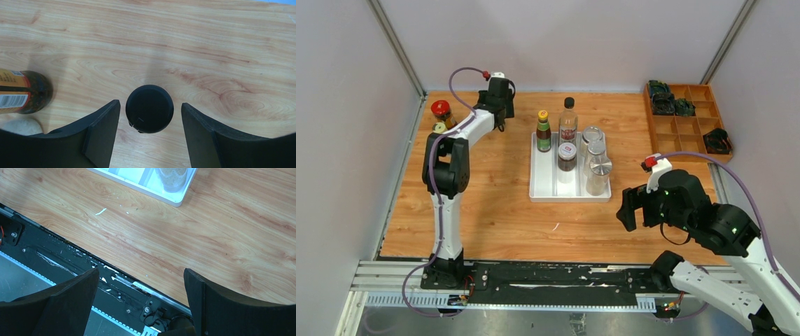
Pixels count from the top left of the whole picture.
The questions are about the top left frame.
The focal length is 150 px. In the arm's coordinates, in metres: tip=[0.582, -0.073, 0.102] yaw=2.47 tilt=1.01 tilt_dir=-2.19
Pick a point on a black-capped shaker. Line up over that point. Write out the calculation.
Black-capped shaker: pixel (149, 114)
Going straight down, the gripper lands at: (149, 104)
Offset right in the picture ≈ 0.003 m
Offset up in the picture ≈ -0.008 m
Picture right, in the arm's axes = (cos(yaw), sin(yaw)) = (cos(2.47), sin(2.47)) = (-0.783, 0.622)
Picture up, in the arm's axes = (-sin(yaw), cos(yaw)) = (-0.622, -0.783)
Move = offset right × picture right + offset up × picture up = 0.003 × (-0.783, 0.622) + (-0.008) × (-0.622, -0.783) = (0.003, 0.008) m
Goal = tip + move = (0.582, -0.073) + (0.003, 0.008) = (0.585, -0.065) m
Distance to move = √(0.003² + 0.008²) = 0.009 m
Lined up before the move (within 0.02 m)? 0.009 < 0.02, so yes
